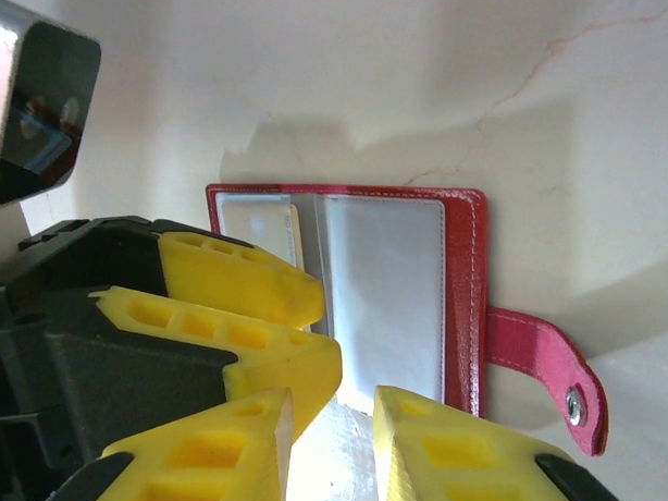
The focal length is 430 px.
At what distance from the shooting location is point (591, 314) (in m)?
0.13

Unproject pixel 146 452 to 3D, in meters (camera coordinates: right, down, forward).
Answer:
(-0.028, 0.030, 0.063)

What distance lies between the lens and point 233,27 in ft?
0.65

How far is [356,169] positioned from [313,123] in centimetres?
2.8

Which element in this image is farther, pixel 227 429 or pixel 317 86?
pixel 317 86

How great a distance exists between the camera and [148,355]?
0.09 m

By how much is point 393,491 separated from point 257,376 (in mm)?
37

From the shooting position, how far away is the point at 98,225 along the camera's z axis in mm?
148

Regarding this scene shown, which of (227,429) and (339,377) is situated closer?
(227,429)

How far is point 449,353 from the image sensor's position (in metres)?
0.15

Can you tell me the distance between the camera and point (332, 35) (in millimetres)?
162

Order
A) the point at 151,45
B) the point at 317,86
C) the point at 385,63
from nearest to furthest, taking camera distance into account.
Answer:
the point at 385,63 < the point at 317,86 < the point at 151,45

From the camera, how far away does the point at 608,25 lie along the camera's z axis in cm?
10.7

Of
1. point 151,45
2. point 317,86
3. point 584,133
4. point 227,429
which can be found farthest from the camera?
point 151,45

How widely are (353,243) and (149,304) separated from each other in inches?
3.41

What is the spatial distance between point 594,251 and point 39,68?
15.3 cm

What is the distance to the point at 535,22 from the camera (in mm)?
117

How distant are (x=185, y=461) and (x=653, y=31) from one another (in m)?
0.14

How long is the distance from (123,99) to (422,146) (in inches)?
9.09

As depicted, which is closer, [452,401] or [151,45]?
[452,401]

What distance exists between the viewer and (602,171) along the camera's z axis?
0.378ft

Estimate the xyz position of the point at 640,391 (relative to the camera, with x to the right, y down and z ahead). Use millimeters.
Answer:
(88, 40, 122)

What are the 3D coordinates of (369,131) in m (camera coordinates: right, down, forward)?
(0.013, -0.045, 0.162)
